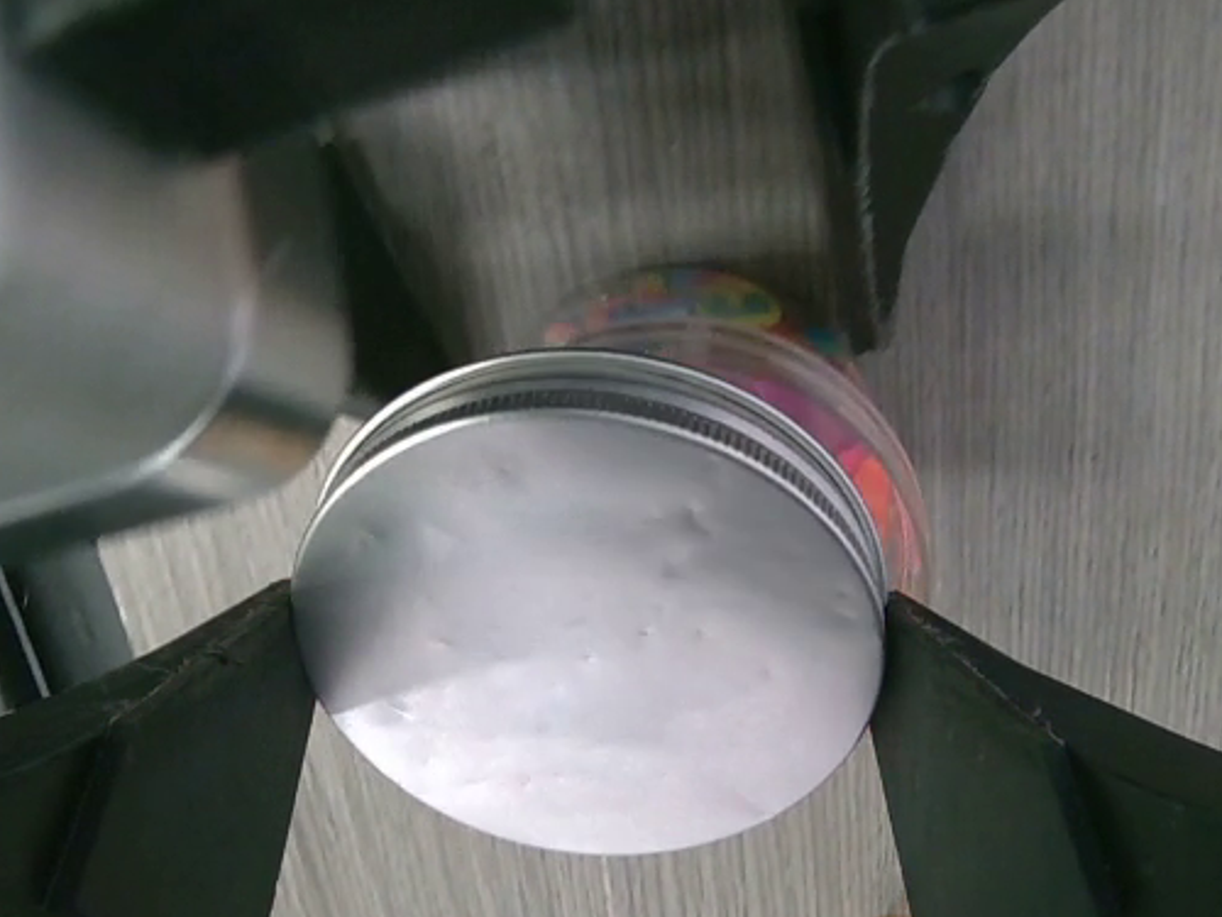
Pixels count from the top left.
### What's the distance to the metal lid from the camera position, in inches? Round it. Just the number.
5

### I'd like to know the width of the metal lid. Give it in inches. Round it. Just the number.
3

